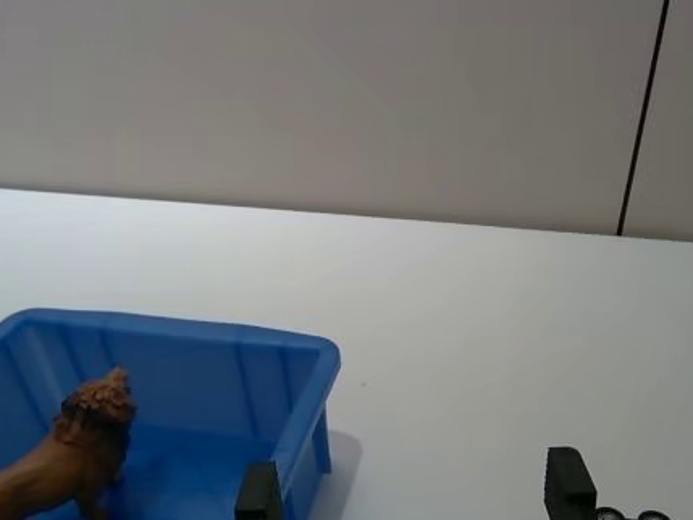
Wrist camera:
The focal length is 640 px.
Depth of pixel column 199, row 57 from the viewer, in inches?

21.4 inches

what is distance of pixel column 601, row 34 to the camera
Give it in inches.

17.9 inches

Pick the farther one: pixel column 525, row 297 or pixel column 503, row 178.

pixel column 503, row 178

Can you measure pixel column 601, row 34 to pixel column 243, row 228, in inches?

12.6 inches

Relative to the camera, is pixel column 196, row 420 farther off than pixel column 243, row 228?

no

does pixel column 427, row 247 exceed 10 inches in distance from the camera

yes

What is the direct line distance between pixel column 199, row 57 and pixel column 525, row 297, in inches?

12.9 inches

